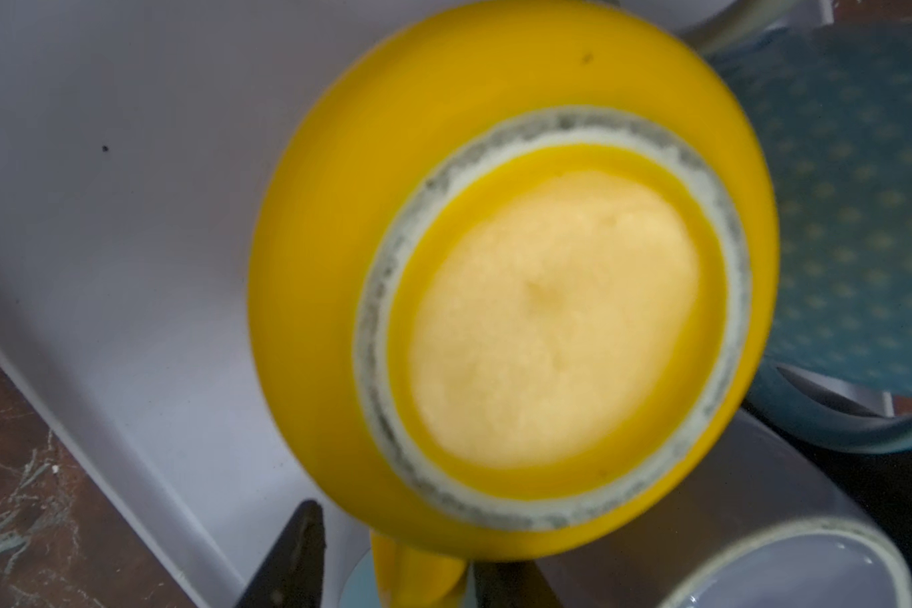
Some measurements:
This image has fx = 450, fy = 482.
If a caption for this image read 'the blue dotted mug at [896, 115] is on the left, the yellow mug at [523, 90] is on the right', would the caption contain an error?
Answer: Yes
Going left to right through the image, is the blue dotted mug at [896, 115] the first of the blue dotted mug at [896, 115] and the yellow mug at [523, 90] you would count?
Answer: No
